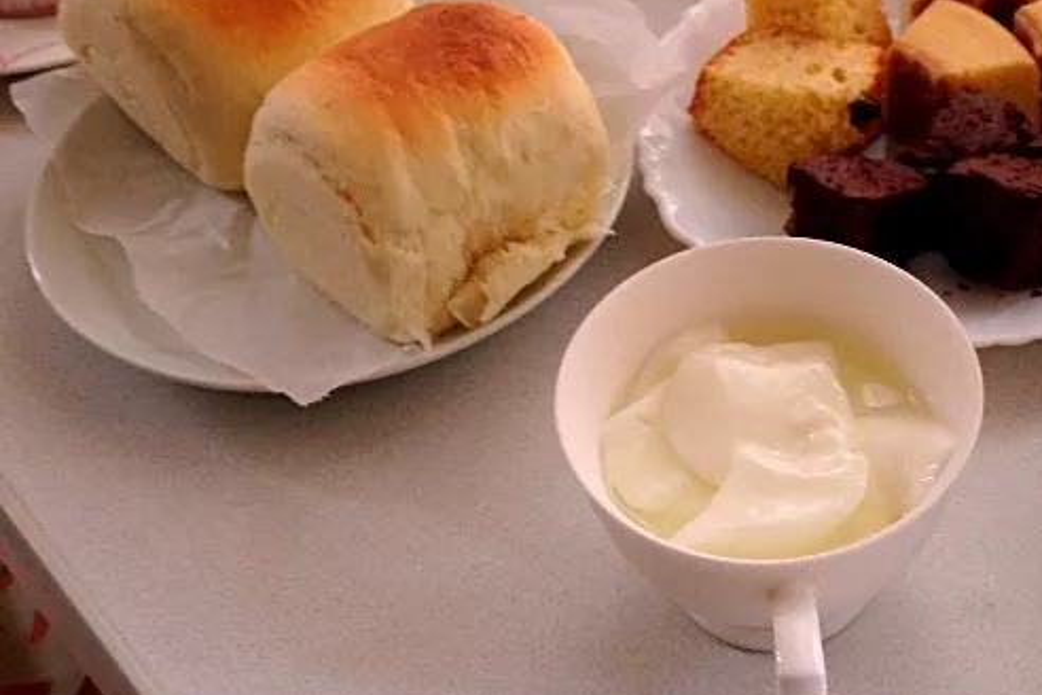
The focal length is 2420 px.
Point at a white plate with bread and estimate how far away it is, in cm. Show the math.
Position in the image: (322, 136)
Endpoints: (43, 174), (647, 98)
Span in pixels = sqrt((647 - 43)^2 + (174 - 98)^2) = 609 px
Real span: about 18.9 cm
Distance from the camera = focal length * real span / span in pixels = 2420 * 18.9 / 609 = 75.1 cm
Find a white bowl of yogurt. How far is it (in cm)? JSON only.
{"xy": [771, 435], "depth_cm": 64.9}
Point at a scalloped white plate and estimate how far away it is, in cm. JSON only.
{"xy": [985, 314], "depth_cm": 73.2}
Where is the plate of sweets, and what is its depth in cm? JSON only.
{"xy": [968, 121], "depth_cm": 75.3}
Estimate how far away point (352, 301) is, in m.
0.722
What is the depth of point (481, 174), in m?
0.722
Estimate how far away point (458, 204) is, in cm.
71.7
